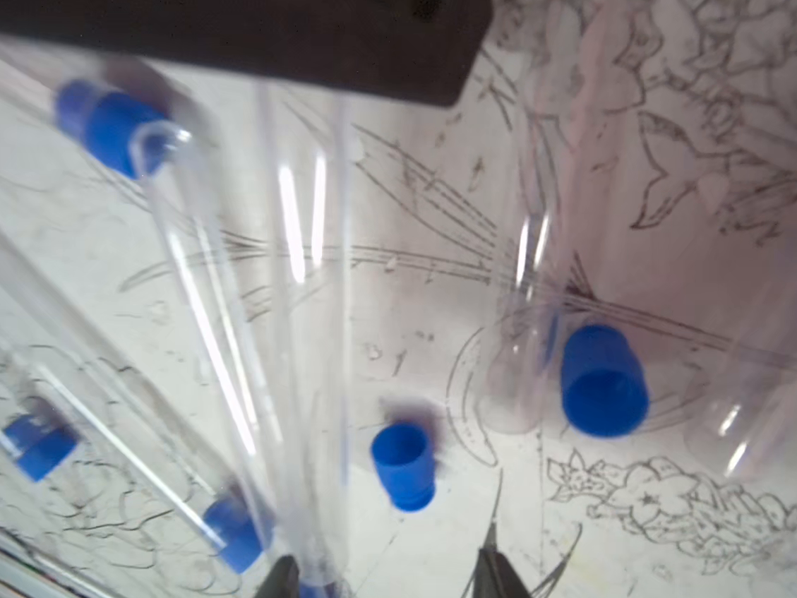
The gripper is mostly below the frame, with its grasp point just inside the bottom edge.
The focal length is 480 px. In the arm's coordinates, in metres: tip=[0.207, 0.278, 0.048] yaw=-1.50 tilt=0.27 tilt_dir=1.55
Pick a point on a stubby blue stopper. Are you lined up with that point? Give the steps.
Stubby blue stopper: pixel (403, 450)
Spot straight below the gripper: (423, 476)
Offset right in the picture ~ -0.006 m
Offset up in the picture ~ 0.004 m
Picture right, in the arm's axes = (cos(yaw), sin(yaw)) = (cos(-1.50), sin(-1.50)) = (0.071, -0.997)
Picture up, in the arm's axes = (-sin(yaw), cos(yaw)) = (0.997, 0.071)
Move = offset right * picture right + offset up * picture up = -0.006 * (0.071, -0.997) + 0.004 * (0.997, 0.071) = (0.004, 0.006) m
Goal = tip + move = (0.207, 0.278) + (0.004, 0.006) = (0.211, 0.284) m
Length of the move = sqrt(0.004**2 + 0.006**2) = 0.007 m
Lined up (within 0.02 m)? 0.007 < 0.02, so yes
